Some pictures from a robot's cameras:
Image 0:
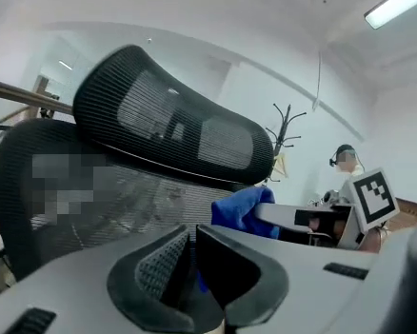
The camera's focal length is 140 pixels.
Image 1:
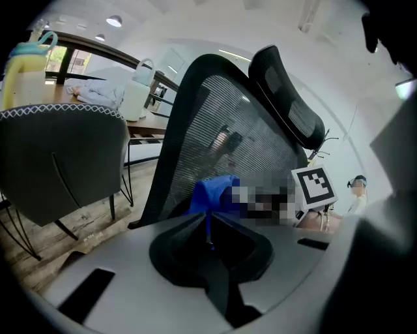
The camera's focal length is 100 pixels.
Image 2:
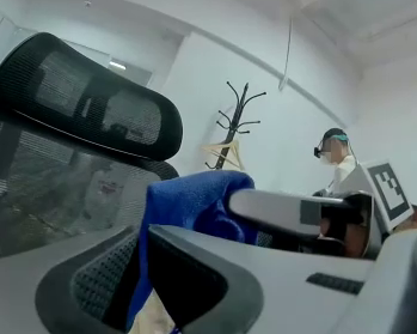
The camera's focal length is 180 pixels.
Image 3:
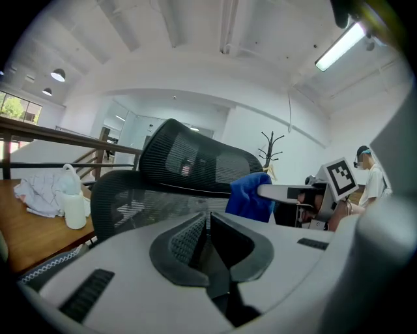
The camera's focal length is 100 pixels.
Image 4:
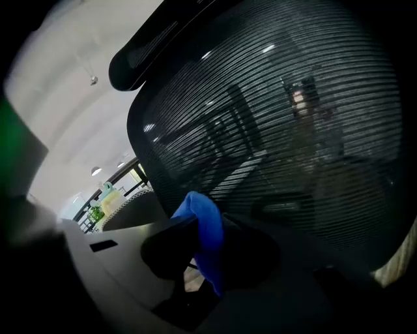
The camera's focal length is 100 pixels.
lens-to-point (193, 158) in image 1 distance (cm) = 19.8
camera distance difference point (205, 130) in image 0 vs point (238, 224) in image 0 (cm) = 7.2
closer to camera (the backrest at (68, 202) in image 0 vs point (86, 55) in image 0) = backrest at (68, 202) in image 0
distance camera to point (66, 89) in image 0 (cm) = 189.6
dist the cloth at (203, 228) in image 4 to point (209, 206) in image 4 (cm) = 2.3
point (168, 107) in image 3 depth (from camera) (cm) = 292.6
